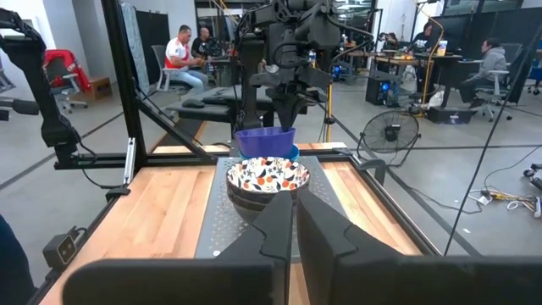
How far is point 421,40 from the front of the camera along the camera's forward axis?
15.403 feet

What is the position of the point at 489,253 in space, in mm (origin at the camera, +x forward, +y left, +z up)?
(1745, -1420, -637)

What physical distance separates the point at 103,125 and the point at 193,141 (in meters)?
3.496

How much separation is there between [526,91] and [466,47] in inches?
107.63

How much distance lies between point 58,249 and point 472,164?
3.524m

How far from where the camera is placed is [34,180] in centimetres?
251.5

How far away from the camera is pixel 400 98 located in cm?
484.5

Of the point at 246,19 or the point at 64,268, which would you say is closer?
the point at 64,268

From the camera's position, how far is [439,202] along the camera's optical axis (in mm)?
2261

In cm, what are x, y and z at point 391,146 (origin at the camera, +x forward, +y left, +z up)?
(287.7, -129.9, 8.9)

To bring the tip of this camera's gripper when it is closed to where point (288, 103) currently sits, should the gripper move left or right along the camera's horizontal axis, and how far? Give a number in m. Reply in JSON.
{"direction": "right", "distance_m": 0.030}

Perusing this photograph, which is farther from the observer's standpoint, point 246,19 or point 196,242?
point 246,19

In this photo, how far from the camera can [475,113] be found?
4.452 m

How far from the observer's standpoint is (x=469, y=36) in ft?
14.995

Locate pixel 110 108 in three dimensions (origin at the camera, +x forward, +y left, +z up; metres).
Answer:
(4.588, 2.653, 0.769)

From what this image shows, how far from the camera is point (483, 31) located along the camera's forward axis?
4.492 m

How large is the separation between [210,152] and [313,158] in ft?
1.546

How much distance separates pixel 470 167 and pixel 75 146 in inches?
132.86

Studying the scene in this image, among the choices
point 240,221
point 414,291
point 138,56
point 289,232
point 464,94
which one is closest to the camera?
point 414,291

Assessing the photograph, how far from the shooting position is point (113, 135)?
11.420 ft

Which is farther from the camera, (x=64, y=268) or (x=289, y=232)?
(x=64, y=268)

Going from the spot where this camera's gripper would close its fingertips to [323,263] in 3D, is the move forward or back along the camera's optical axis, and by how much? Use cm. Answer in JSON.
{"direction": "back", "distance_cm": 4.1}

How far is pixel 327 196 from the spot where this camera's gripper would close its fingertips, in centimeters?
40.3

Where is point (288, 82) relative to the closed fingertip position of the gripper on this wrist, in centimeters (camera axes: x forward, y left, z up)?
(43.1, -2.9, 16.0)

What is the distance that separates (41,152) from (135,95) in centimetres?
311.4

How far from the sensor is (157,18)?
19.717ft

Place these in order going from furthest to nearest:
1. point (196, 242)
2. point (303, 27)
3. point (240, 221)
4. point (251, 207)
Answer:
point (196, 242), point (303, 27), point (240, 221), point (251, 207)
